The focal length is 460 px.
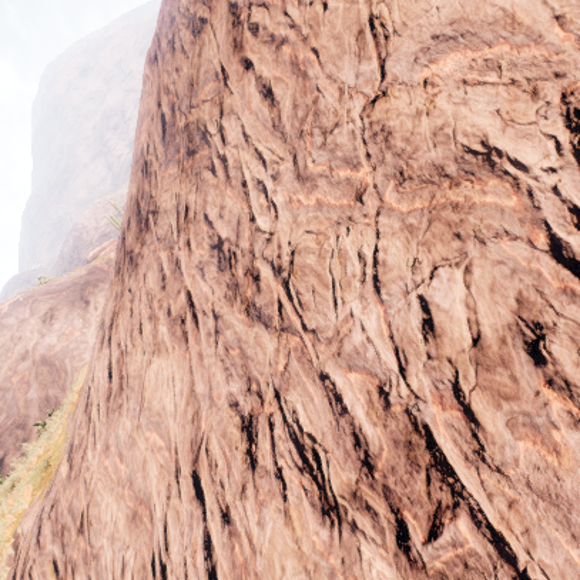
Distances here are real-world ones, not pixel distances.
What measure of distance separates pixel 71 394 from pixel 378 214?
881 centimetres

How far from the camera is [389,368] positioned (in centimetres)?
272

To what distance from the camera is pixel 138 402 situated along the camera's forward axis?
531cm

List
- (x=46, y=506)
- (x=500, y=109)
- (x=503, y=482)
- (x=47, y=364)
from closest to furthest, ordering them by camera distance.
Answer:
(x=503, y=482) < (x=500, y=109) < (x=46, y=506) < (x=47, y=364)

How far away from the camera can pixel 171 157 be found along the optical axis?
19.6 ft

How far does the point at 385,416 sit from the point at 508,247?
1126 mm

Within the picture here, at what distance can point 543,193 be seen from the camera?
2221 mm

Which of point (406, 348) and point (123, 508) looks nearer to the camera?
point (406, 348)

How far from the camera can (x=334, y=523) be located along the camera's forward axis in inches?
111

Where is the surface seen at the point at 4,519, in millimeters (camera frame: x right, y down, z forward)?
(-4663, 3707, 7381)

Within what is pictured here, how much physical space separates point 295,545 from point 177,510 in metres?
1.64

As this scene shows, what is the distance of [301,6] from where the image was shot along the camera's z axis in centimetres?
364

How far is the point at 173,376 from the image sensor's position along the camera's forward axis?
4.78 meters

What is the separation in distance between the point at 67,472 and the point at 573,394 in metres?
6.46

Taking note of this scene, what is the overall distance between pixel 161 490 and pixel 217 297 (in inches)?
77.7

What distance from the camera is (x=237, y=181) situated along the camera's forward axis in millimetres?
4269

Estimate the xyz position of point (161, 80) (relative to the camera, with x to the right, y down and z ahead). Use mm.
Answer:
(-2131, -3465, 7122)

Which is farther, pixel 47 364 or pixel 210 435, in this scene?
pixel 47 364

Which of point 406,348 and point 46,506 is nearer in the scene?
point 406,348

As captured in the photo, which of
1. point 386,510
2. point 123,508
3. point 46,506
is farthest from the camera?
point 46,506

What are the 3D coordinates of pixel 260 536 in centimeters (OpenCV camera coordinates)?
(-23, 169, 329)

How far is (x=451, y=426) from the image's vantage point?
7.89 ft

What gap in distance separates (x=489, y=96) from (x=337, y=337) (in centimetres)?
165
